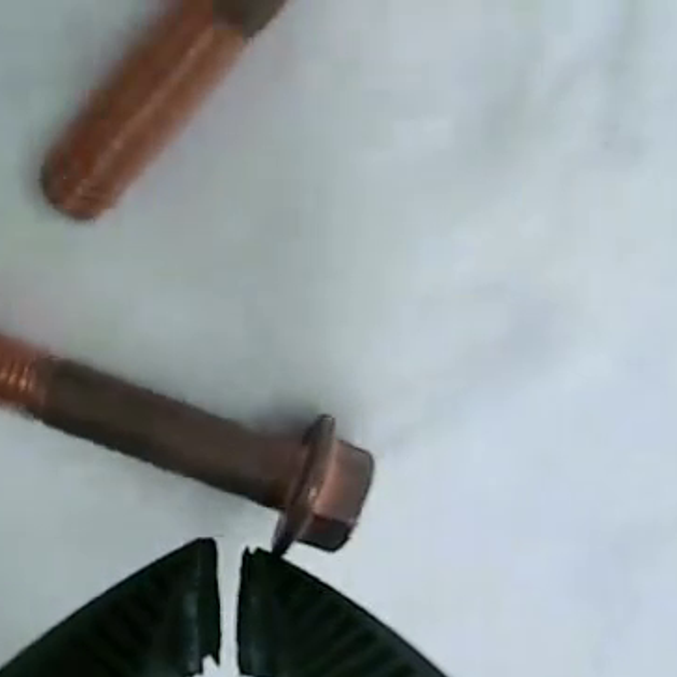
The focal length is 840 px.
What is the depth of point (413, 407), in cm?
13.0
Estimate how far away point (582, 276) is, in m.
0.117
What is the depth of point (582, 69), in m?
0.105
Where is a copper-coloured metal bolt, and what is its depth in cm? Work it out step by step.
Location: (194, 45)
Endpoints: (121, 61), (187, 119)
Apparent span = sqrt((187 - 121)^2 + (119 - 61)^2) = 88 px
True span: about 1.1 cm
Distance = focal length * true span / apparent span = 840 * 1.1 / 88 = 10.5 cm
